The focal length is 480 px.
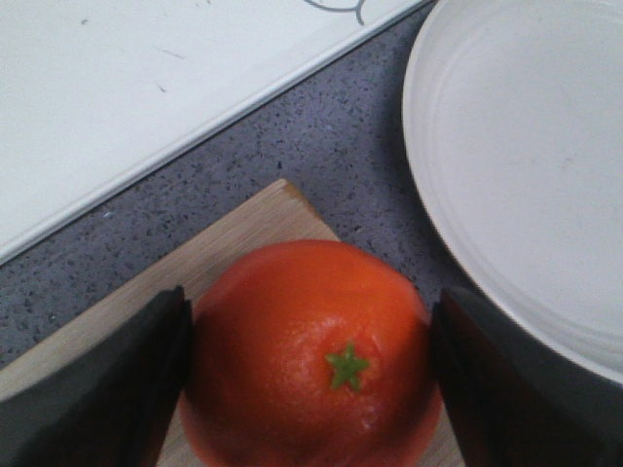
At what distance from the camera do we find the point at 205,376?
105 mm

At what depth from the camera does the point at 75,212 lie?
178mm

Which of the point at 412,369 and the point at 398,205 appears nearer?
the point at 412,369

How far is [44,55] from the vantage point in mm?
203

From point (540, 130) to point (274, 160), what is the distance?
11.9 centimetres

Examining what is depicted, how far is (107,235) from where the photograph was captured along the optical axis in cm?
18.3

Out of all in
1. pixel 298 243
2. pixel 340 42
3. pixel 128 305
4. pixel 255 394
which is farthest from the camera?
pixel 340 42

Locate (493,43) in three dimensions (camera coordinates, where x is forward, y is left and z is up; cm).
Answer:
(22.2, -8.4, 7.8)

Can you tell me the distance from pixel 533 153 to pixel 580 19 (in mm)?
78

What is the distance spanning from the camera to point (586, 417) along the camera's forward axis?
0.214 ft

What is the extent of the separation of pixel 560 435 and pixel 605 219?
0.162 m

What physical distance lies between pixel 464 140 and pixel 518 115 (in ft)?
0.098

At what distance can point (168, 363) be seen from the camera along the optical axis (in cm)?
9.9

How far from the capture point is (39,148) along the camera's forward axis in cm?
18.9

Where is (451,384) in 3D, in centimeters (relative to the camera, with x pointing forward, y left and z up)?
(10.3, -3.0, -3.7)

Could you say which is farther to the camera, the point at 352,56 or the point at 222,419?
the point at 352,56

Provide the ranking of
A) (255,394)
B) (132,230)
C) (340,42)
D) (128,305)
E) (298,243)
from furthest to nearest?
1. (340,42)
2. (132,230)
3. (128,305)
4. (298,243)
5. (255,394)

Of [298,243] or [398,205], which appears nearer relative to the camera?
[298,243]

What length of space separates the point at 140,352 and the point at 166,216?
0.106 m

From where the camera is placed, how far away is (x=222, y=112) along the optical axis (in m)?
0.194

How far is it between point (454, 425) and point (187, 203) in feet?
0.420

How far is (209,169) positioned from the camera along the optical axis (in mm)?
196

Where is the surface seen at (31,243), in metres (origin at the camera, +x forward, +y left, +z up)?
(0.174, 0.101, -0.012)
